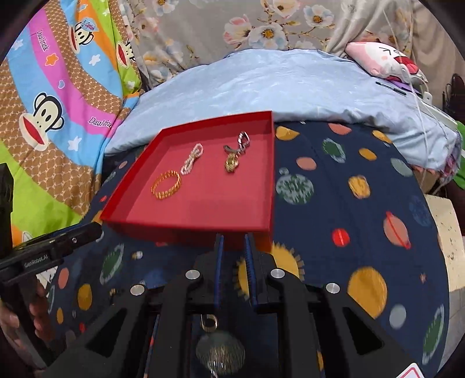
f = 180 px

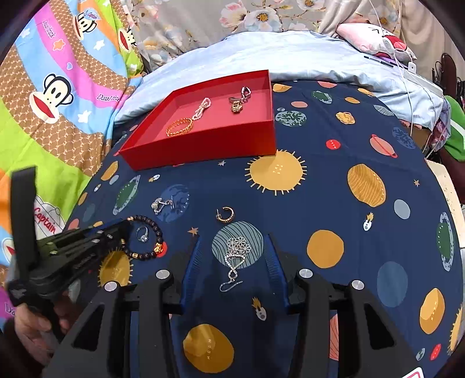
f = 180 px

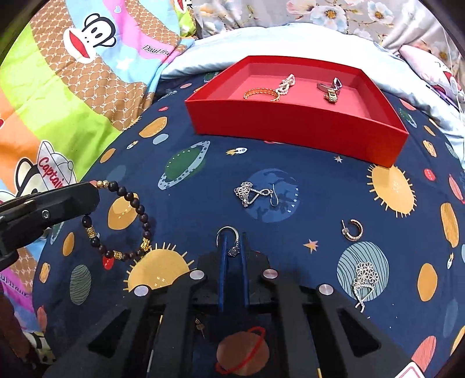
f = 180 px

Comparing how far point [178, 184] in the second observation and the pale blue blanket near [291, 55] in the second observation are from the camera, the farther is the pale blue blanket near [291, 55] in the second observation.
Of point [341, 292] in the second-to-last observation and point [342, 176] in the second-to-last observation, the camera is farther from point [342, 176] in the second-to-last observation.
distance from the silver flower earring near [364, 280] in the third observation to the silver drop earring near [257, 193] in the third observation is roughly 0.115 meters
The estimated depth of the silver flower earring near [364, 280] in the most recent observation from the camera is 0.095 meters.
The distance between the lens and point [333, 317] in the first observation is 0.049 meters.
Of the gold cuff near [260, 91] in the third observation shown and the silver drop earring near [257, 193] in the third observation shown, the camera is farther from the gold cuff.
